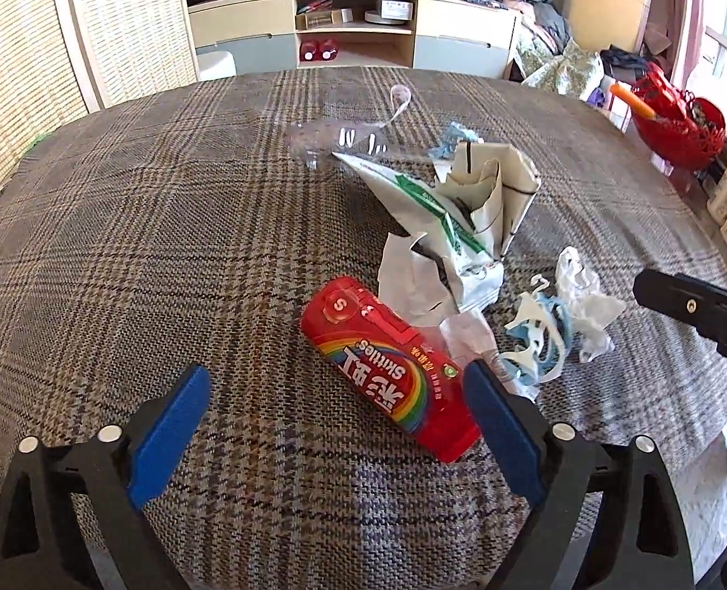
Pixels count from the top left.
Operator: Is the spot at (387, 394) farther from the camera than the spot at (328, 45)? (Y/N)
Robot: N
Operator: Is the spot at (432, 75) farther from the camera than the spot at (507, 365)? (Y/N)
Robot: Y
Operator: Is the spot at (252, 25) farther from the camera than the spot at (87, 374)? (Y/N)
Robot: Y
